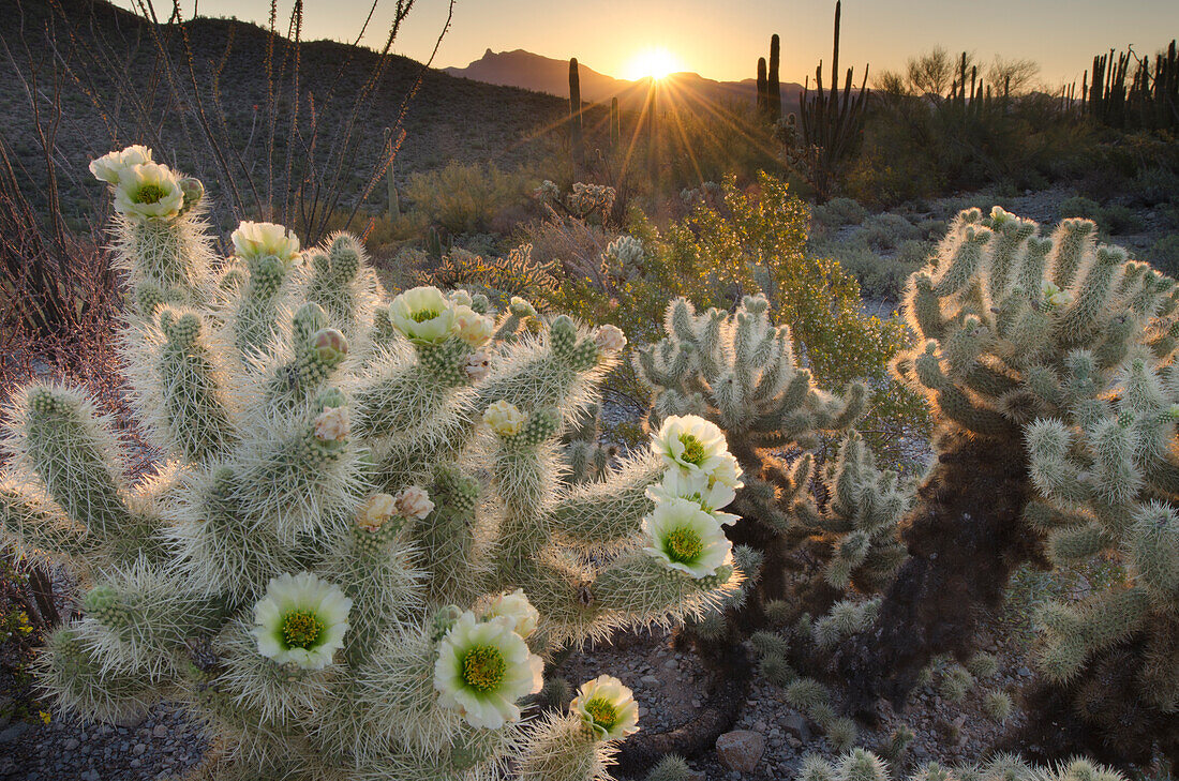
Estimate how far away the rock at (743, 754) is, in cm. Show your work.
Endpoints: (716, 748), (764, 748)
Physical size ~ 18.2 cm
Apparent size = 764 - 716 = 48 px
Focal length ~ 680 px
Distance from the camera = focal length * physical size / apparent size = 680 * 18.2 / 48 = 257.8 cm
